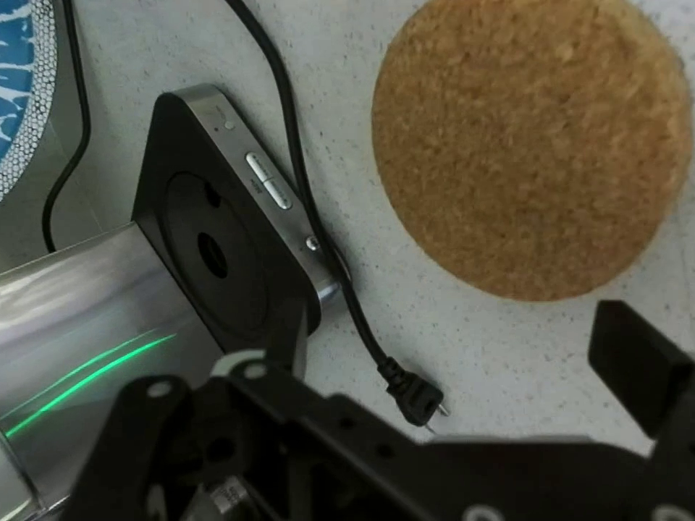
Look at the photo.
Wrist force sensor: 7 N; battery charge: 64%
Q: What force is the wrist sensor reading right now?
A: The wrist force sensor is reading 7 N.
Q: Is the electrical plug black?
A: Yes, it's black.
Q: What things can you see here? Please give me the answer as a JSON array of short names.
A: ["round cork mat", "black power cord with plug", "black and silver appliance base", "shiny metal container", "blue and white patterned round object", "black gripper", "speckled light countertop"]
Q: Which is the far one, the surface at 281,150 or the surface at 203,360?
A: The surface at 203,360
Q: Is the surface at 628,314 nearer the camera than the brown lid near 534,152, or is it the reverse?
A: The surface at 628,314
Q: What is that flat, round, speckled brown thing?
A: It looks like a round cork mat or trivet.
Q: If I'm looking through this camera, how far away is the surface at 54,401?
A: 37.1 cm
